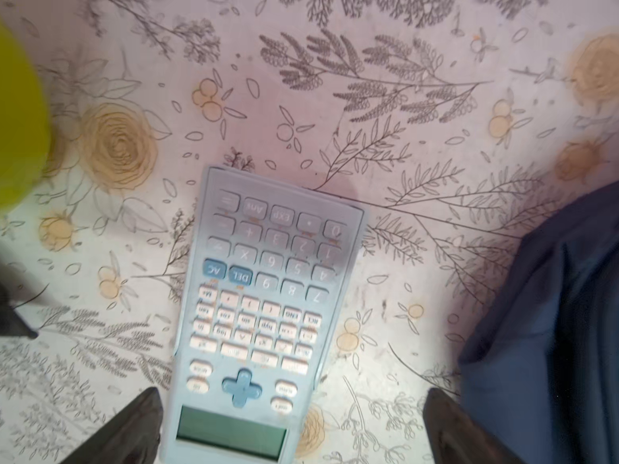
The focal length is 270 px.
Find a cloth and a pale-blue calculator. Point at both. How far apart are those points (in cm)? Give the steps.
Cloth: pixel (573, 356), depth ≈ 10.6 cm
Pale-blue calculator: pixel (277, 235), depth ≈ 12.8 cm
Gap across the image ≈ 12.8 cm
Depth gap = 12.8 − 10.6 = 2.2 cm
Distance = √(gap across the image² + depth gap²) = √(12.8² + 2.2²) = 13.0 cm
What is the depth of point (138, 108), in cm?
12.9
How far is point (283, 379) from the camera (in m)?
0.15
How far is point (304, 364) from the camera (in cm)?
14.3
